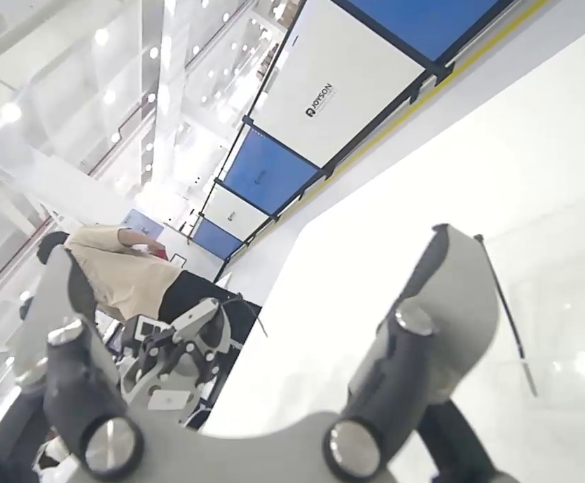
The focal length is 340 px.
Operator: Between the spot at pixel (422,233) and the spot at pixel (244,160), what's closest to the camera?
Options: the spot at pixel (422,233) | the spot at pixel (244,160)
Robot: the spot at pixel (422,233)
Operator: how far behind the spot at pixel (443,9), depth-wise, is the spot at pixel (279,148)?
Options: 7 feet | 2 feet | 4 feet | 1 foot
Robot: 4 feet
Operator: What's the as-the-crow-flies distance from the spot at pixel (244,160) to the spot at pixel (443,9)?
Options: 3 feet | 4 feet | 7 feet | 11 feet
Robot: 7 feet
